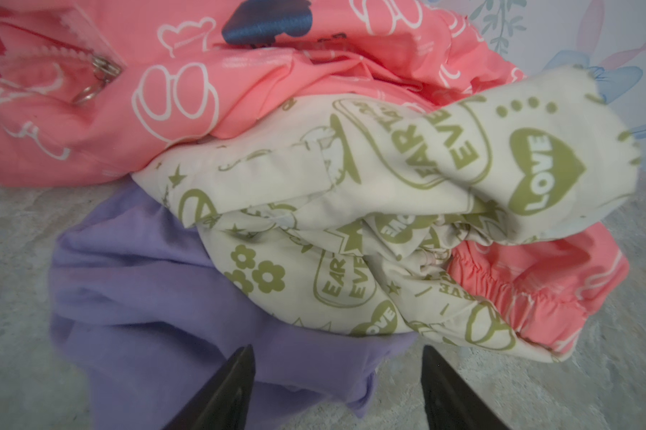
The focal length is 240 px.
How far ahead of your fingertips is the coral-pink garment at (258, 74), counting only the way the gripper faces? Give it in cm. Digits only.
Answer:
7.2
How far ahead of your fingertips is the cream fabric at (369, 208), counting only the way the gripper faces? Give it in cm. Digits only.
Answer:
1.8
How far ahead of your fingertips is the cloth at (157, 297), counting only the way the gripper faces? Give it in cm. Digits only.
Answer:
2.4
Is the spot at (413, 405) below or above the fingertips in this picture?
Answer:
below
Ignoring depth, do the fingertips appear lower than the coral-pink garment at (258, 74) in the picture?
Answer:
yes
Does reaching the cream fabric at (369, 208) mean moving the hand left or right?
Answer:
right
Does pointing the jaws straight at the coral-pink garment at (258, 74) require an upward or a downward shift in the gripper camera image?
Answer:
up
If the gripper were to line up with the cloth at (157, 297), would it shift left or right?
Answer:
left
